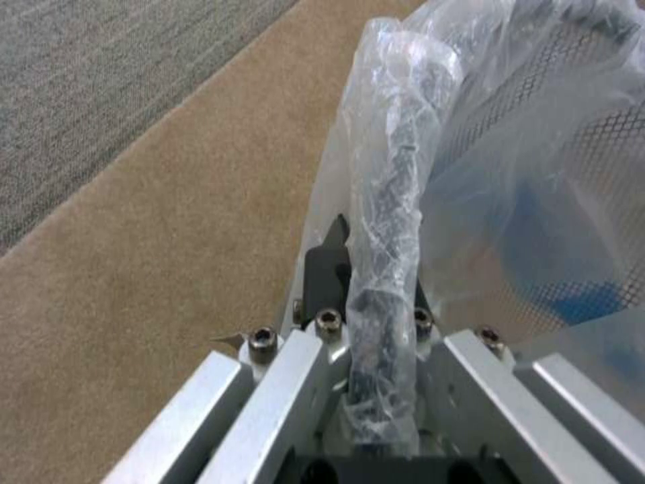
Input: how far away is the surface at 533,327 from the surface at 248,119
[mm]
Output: 463 millimetres.
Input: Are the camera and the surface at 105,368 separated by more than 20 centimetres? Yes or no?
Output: Yes.
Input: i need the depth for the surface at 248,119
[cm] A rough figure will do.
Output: 54 centimetres.
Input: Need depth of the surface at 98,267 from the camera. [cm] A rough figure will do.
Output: 38 centimetres.
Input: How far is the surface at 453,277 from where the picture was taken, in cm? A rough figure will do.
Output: 23 centimetres.
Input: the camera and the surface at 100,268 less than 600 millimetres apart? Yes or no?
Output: Yes.
